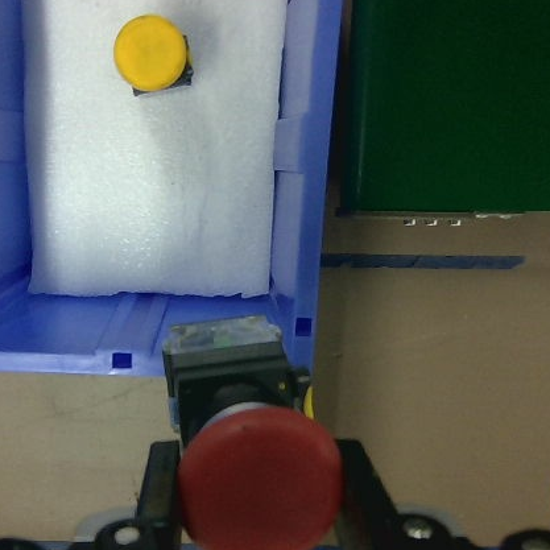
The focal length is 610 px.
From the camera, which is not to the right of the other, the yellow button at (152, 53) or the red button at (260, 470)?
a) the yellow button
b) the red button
a)
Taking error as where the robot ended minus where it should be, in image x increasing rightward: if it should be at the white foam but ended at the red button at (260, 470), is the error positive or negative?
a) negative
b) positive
b)
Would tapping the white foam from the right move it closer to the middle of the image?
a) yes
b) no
b)
